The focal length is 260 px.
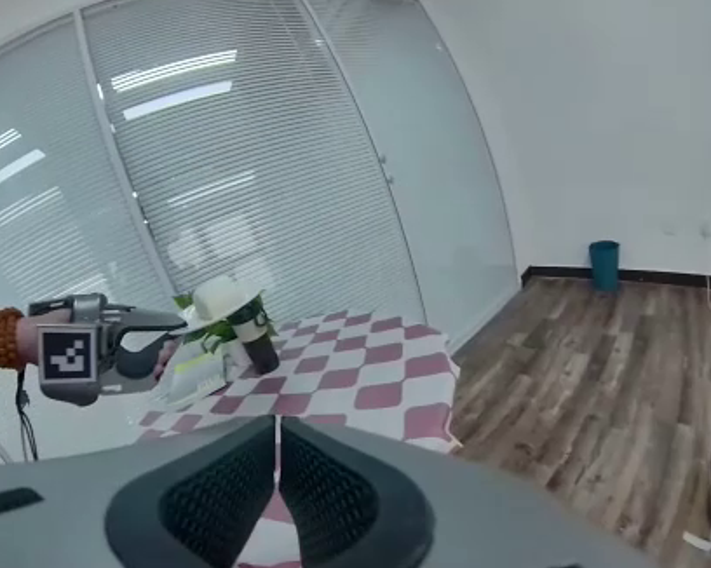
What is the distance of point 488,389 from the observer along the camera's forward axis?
1280 millimetres

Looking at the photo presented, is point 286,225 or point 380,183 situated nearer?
point 286,225

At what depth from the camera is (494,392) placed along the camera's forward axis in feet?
4.083

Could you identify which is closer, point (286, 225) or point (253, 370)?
point (253, 370)

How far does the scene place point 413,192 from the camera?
1.394 meters

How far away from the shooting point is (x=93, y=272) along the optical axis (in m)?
0.623

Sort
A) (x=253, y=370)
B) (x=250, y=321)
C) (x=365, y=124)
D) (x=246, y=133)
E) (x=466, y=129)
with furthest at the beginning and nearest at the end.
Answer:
(x=466, y=129) > (x=365, y=124) > (x=246, y=133) > (x=253, y=370) > (x=250, y=321)

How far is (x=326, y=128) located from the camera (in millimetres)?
1104

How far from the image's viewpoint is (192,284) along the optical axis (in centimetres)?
83.1

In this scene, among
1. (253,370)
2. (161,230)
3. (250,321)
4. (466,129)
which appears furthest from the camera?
(466,129)

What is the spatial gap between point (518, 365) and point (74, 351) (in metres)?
1.705

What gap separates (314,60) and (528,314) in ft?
6.489

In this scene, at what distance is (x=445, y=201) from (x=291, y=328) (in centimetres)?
117.3

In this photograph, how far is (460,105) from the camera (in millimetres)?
1649

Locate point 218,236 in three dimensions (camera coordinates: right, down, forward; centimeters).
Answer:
(-49.8, -18.5, 87.6)

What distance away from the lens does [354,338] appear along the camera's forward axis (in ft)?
2.260

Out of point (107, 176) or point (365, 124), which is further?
point (365, 124)

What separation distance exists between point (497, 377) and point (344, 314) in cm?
99.2

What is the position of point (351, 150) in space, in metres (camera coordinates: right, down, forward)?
(0.001, -0.620, 1.176)

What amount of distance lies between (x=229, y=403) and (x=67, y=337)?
0.477 m

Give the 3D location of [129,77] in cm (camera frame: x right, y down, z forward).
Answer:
(-81.1, -84.3, 62.5)

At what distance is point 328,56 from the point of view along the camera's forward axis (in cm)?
109.6

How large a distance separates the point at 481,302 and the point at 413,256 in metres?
0.727
